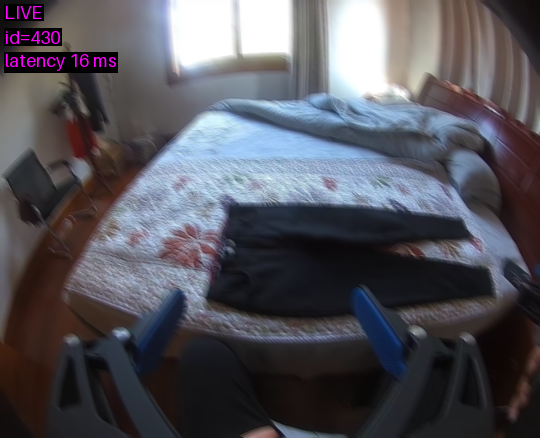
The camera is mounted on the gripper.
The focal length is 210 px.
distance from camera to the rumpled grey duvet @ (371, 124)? About 95.7 centimeters
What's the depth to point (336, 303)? About 42.7 centimeters
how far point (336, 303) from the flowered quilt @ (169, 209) About 61.9 centimeters
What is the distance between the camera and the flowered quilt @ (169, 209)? About 68.2 centimeters
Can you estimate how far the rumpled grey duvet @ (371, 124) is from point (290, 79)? About 122.4 centimeters
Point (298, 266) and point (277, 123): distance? About 115.6 centimeters
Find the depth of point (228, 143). About 113.2 centimeters
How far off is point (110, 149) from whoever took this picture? About 180.6 centimeters
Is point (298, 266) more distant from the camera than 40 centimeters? Yes
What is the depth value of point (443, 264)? About 46.0 centimeters
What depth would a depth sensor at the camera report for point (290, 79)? About 168.3 centimeters
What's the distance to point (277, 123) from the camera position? About 130.8 centimeters
